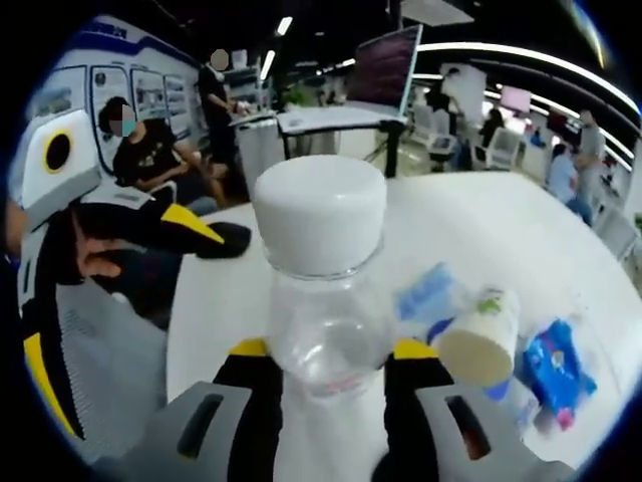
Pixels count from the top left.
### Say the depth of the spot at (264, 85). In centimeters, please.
Roughly 325.5 centimeters.

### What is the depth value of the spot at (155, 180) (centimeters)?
Depth: 91.6 centimeters.

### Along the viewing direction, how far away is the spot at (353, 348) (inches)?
Roughly 2.6 inches from the viewpoint.

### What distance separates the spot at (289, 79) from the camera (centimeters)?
Close to 355.2 centimeters.

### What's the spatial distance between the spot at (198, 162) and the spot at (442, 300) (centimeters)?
It's about 151.0 centimeters.

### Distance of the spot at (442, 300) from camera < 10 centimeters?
No

